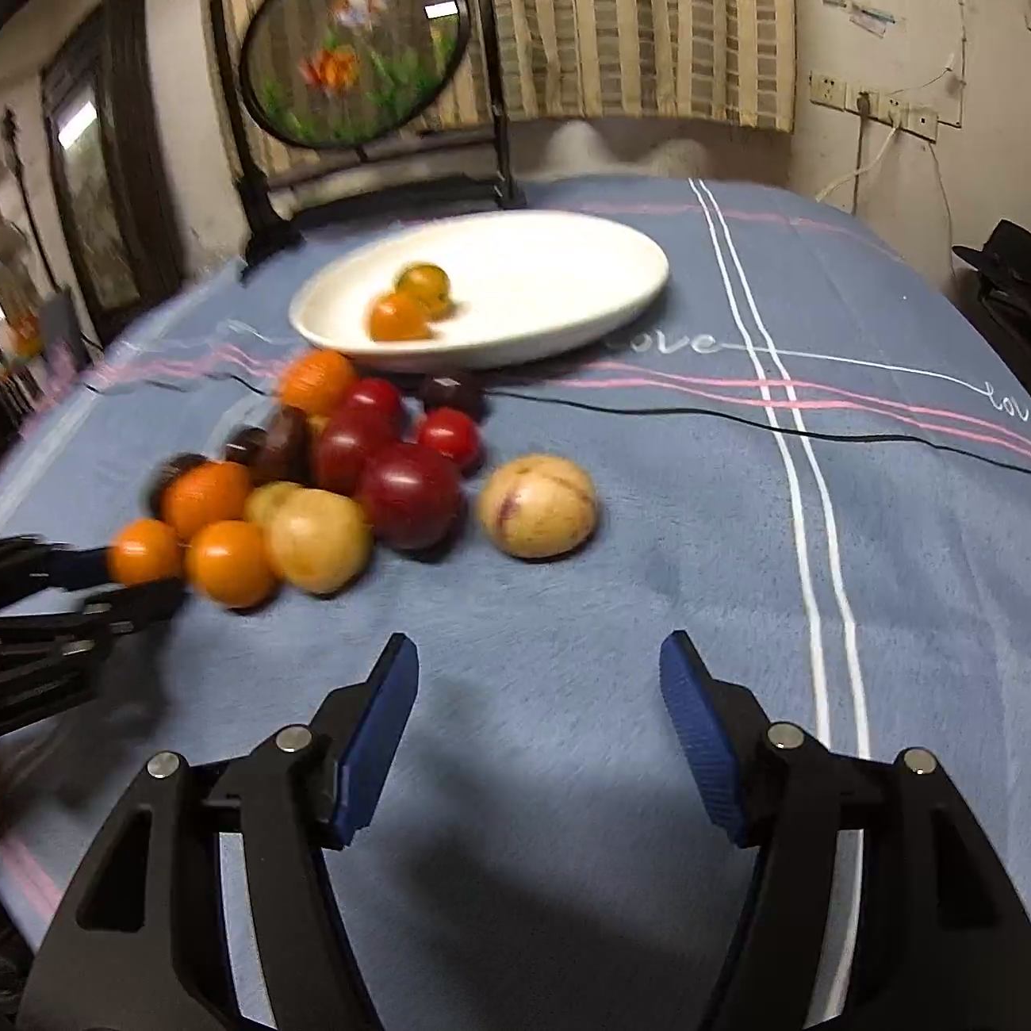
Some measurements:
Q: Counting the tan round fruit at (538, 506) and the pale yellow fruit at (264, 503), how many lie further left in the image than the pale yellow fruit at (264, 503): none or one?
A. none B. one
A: A
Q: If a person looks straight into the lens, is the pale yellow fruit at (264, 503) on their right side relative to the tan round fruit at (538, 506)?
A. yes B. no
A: A
